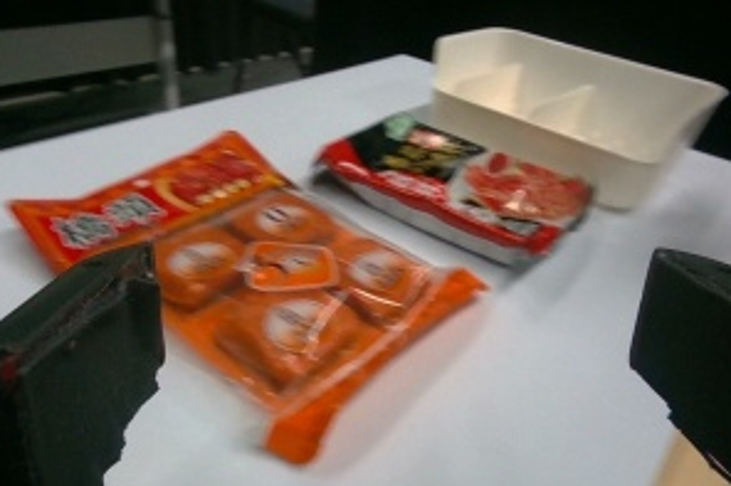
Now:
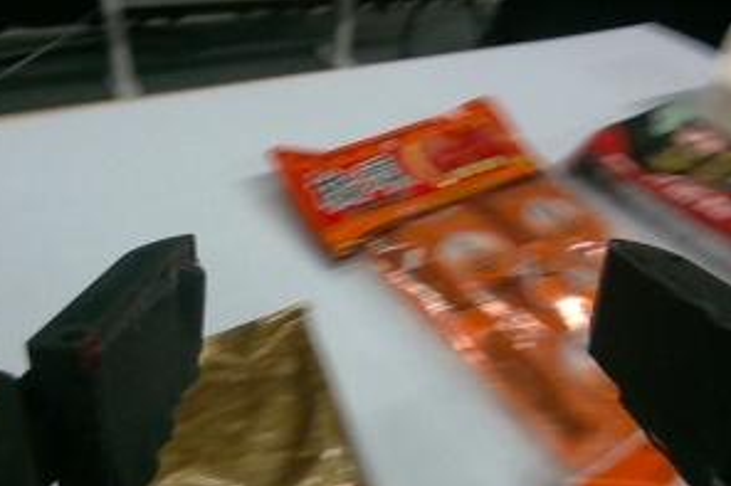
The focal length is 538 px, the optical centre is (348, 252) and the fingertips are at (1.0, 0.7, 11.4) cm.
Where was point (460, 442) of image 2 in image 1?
[184, 420]
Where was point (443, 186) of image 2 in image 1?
[191, 210]
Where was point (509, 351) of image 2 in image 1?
[231, 334]
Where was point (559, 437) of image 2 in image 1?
[263, 393]
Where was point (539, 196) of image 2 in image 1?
[276, 204]
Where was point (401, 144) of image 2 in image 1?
[151, 181]
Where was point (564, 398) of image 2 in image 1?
[269, 359]
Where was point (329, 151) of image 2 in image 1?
[78, 197]
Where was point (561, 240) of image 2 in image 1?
[288, 236]
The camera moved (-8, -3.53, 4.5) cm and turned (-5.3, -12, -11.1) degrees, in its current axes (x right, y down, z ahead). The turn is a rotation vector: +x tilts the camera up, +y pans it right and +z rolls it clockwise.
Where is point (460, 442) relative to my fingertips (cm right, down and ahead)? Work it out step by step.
Same point in image 1: (184, 420)
Lens distortion: small
Corrected for the turn = (184, 420) rotated by (5.3, 12, 11.1) degrees = (281, 339)
Parallax in x = 281 - 460 = -179 px
Pixels from centre = 281 - 348 = -67 px
Depth = (focal length × move right - pixels from centre × move ahead) / parallax = (538 × (-8) - (-67) × 4.5) / (-179) = (-4304 - (-301.5)) / (-179) = -4002.5 / (-179) = 22.4 cm
Right of the camera = (x - centre x) × depth / focal length = (460 - 348) × 22.4 / 538 = 4.7 cm
Down from the camera = (y - centre y) × depth / focal length = (442 - 252) × 22.4 / 538 = 7.9 cm
Offset = (right, down, depth) - fingertips = (4.7, 7.9, 22.4) - (1.0, 0.7, 11.4) = (3.7, 7.2, 11.0) cm
Would closing now pinch that exact spot? no
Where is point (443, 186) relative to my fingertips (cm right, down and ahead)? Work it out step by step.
Same point in image 1: (191, 210)
Lens distortion: small
Corrected for the turn = (191, 210) rotated by (5.3, 12, 11.1) degrees = (321, 144)
Parallax in x = 321 - 443 = -122 px
Pixels from centre = 321 - 348 = -27 px
Depth = (focal length × move right - pixels from centre × move ahead) / parallax = (538 × (-8) - (-27) × 4.5) / (-122) = (-4304 - (-121.5)) / (-122) = -4182.5 / (-122) = 34.3 cm
Right of the camera = (x - centre x) × depth / focal length = (443 - 348) × 34.3 / 538 = 6.1 cm
Down from the camera = (y - centre y) × depth / focal length = (186 - 252) × 34.3 / 538 = -4.2 cm
Offset = (right, down, depth) - fingertips = (6.1, -4.2, 34.3) - (1.0, 0.7, 11.4) = (5.1, -4.9, 22.9) cm
Would closing now pinch that exact spot? no
